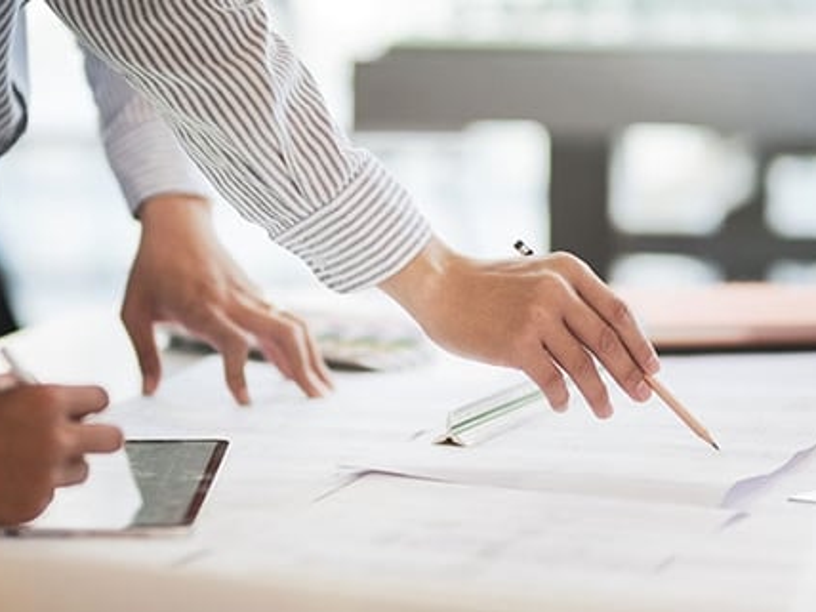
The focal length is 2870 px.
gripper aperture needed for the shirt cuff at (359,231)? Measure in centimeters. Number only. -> 7
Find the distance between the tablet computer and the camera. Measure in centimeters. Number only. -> 184
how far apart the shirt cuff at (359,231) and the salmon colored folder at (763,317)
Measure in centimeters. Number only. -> 53
